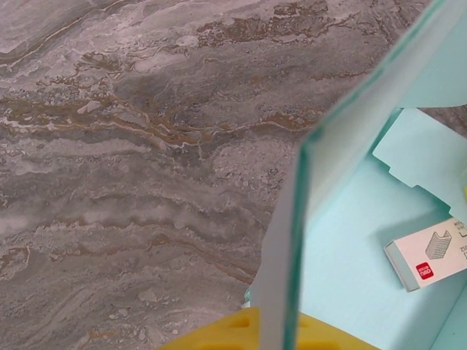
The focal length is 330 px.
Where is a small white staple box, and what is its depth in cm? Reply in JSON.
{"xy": [445, 248], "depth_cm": 19.5}
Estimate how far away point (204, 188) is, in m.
0.220
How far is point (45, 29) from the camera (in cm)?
26.0
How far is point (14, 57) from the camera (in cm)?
24.8
